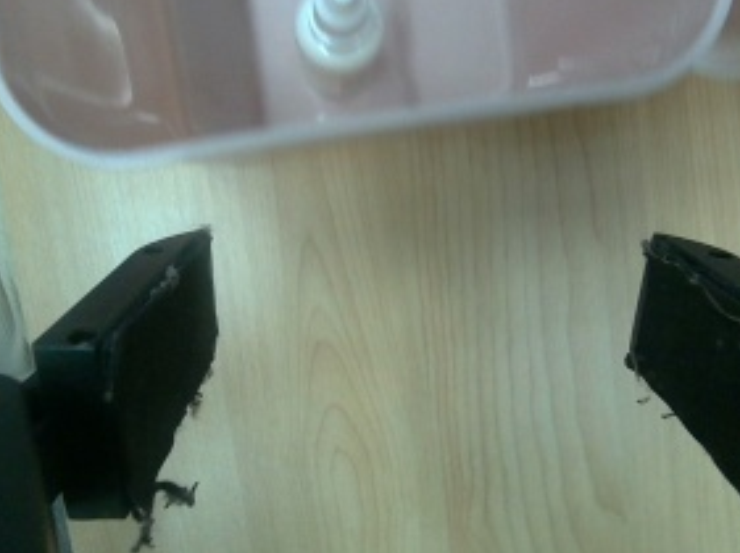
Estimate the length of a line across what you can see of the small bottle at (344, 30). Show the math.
True size ≈ 3.5 cm
Edge pixels: (302, 52), (377, 14)
Apparent size = √((377 − 302)² + (52 − 14)²) = 84 px
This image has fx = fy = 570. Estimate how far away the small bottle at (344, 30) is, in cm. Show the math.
Depth = focal length × true size ÷ apparent size = 570 × 3.5 ÷ 84 = 23.8 cm
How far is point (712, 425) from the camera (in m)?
0.081
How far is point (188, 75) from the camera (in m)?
0.236
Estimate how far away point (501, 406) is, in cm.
26.3
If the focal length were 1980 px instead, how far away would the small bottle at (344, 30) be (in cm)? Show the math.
Depth = focal length × true size ÷ apparent size = 1980 × 3.5 ÷ 84 = 82.5 cm
